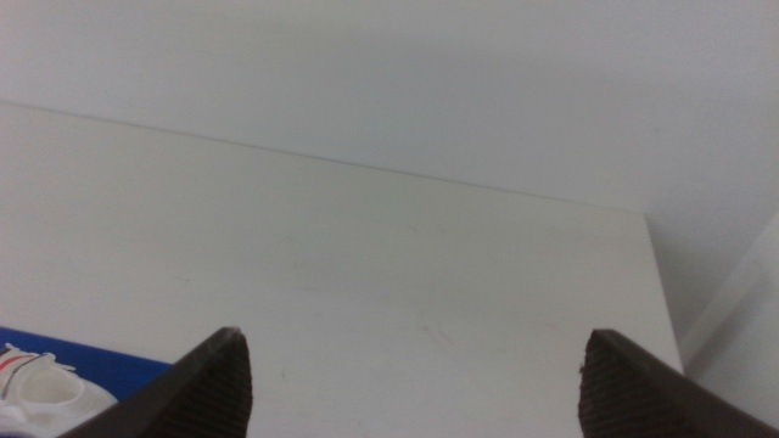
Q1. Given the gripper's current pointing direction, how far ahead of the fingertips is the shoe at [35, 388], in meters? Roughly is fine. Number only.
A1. 0.23

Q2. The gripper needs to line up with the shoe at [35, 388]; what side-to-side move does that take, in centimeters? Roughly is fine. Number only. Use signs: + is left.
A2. 26

